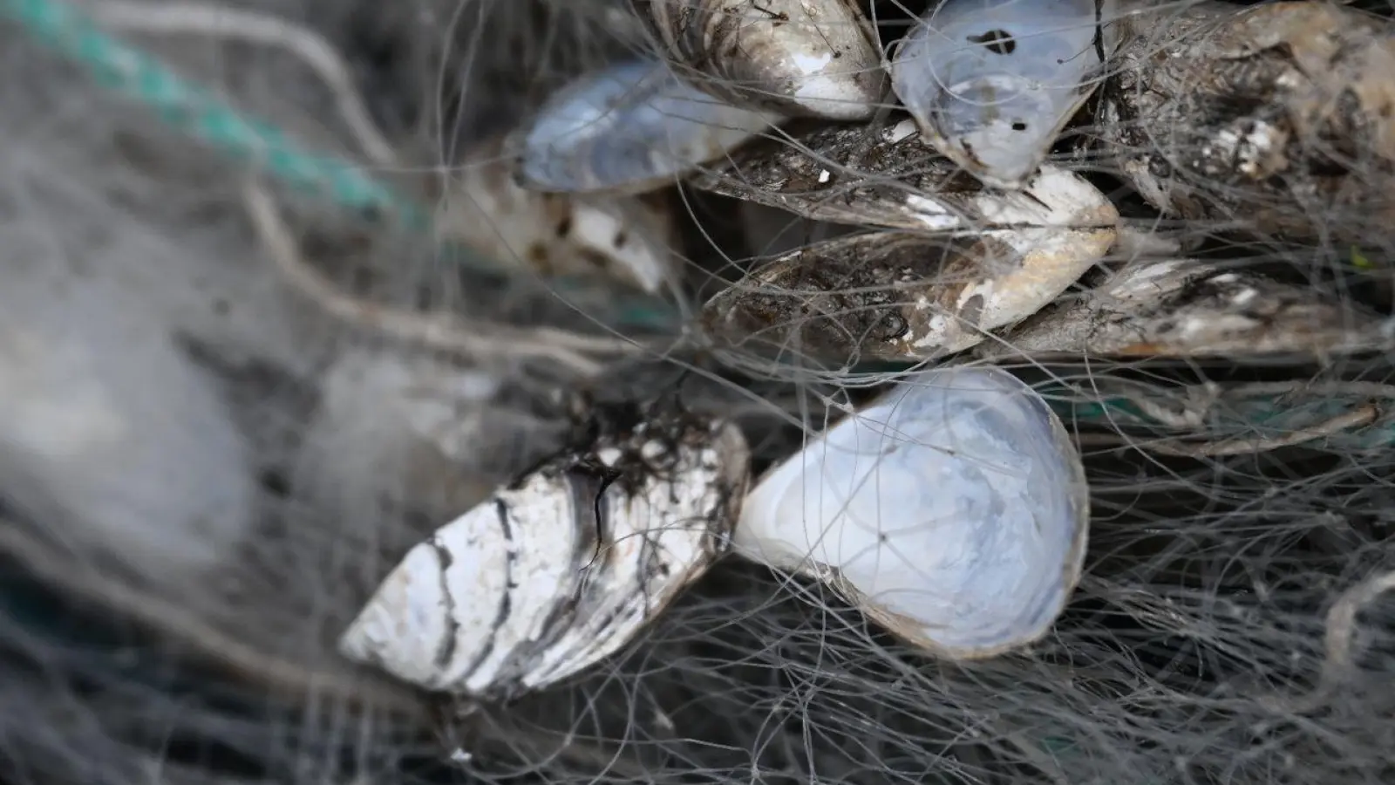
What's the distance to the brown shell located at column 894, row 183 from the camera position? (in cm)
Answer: 7.2 centimetres.
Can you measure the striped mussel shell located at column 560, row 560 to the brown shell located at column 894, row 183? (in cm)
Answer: 3.3 centimetres.
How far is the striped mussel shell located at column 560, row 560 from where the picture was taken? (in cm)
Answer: 8.0 centimetres.
